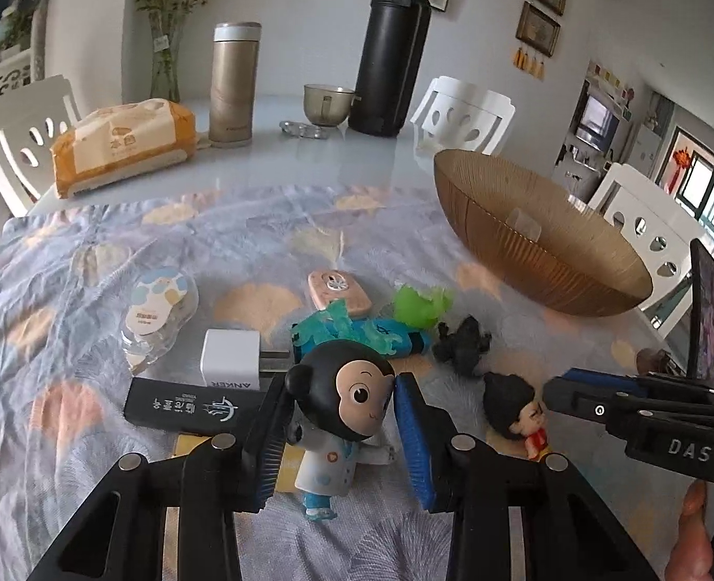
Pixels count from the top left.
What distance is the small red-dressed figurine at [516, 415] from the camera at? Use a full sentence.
Looking through the camera, the small red-dressed figurine at [516, 415] is about 15.2 cm away.

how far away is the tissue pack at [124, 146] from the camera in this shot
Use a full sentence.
In this image, the depth of the tissue pack at [124, 146] is roughly 27.9 cm.

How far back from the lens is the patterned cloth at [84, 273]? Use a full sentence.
The patterned cloth at [84, 273] has a depth from the camera of 18.0 cm.

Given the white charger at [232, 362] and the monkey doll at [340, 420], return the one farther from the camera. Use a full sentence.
In terms of distance to the camera, between the white charger at [232, 362] and the monkey doll at [340, 420] the larger belongs to the white charger.

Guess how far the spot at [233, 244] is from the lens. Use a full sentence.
The z-distance from the camera to the spot at [233, 244] is 24.2 cm.

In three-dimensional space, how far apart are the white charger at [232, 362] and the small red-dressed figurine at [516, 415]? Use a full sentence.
The Euclidean distance from the white charger at [232, 362] to the small red-dressed figurine at [516, 415] measures 15.0 cm.

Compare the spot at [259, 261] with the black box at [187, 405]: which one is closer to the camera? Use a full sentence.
Measured from the camera, the closer of the spot at [259, 261] and the black box at [187, 405] is the black box at [187, 405].

